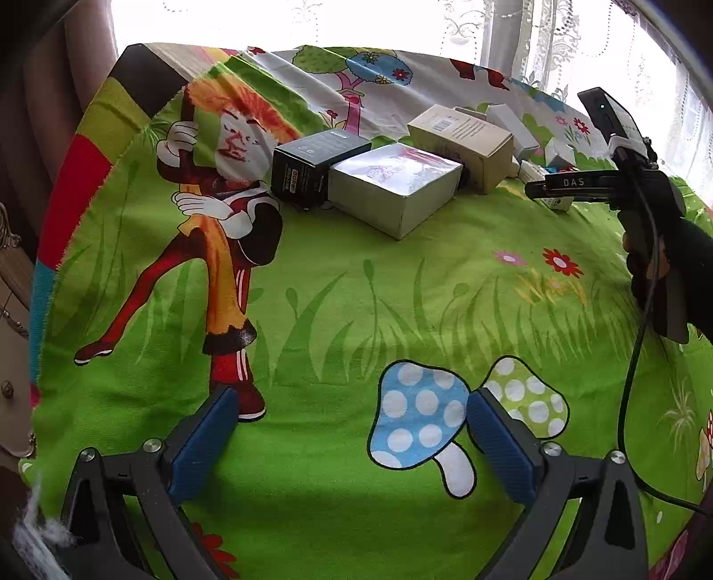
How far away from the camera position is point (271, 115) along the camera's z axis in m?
0.193

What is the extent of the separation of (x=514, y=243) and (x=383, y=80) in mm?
286

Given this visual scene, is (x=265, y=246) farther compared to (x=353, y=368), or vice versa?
(x=265, y=246)

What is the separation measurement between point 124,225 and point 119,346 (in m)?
0.070

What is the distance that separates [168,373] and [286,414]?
5.5cm

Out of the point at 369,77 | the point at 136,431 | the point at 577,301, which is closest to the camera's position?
the point at 136,431

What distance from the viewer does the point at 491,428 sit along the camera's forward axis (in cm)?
8.4

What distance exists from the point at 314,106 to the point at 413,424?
0.324 meters

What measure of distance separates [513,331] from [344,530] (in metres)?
0.127

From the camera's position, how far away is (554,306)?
5.67 inches

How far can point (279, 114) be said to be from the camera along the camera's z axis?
204mm

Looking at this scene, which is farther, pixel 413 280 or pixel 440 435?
pixel 413 280

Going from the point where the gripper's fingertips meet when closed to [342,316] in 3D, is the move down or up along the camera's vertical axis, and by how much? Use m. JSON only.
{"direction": "up", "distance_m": 0.030}

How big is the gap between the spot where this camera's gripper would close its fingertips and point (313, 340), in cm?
2.6

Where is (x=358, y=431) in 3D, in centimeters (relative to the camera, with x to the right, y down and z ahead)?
(0.2, 5.0, 10.4)

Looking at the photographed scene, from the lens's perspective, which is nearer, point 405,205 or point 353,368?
point 353,368

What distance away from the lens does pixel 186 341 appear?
0.109 meters

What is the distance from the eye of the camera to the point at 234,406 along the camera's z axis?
0.102 meters

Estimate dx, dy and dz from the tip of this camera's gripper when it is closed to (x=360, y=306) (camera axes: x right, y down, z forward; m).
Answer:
(0.005, -0.035, 0.014)

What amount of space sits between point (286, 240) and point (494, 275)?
13.9 cm

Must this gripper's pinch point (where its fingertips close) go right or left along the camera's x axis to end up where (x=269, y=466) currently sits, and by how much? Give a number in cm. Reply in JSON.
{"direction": "left", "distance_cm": 3.1}

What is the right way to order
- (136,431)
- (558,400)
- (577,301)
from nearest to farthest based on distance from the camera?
1. (136,431)
2. (558,400)
3. (577,301)

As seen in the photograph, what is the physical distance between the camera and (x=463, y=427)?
0.335ft

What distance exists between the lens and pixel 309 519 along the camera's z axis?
0.078 meters

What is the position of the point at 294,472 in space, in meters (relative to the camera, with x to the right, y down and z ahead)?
(-0.021, 0.061, 0.087)

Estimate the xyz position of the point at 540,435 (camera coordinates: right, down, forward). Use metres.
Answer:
(0.087, 0.059, 0.095)

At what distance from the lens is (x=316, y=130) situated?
0.795 ft
